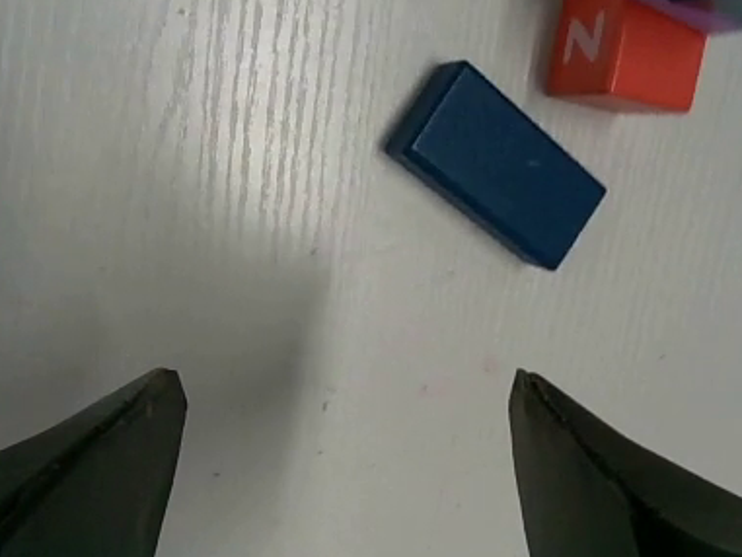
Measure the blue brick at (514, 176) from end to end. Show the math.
True size ≈ 6.0 cm
Opposite edges: (417, 100), (581, 228)
Apparent size = √((581 − 417)² + (228 − 100)²) = 208 px
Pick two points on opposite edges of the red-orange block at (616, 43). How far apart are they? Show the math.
True size ≈ 4.0 cm
Opposite edges: (557, 30), (701, 63)
Apparent size = √((701 − 557)² + (63 − 30)²) = 148 px
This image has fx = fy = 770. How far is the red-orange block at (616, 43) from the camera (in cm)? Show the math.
Distance = focal length × true size / apparent size = 770 × 4.0 / 148 = 20.8 cm
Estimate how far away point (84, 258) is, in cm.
18.5
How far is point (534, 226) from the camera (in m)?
0.21
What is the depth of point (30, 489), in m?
0.09
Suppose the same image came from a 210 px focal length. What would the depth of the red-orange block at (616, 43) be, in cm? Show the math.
Distance = focal length × true size / apparent size = 210 × 4.0 / 148 = 5.7 cm
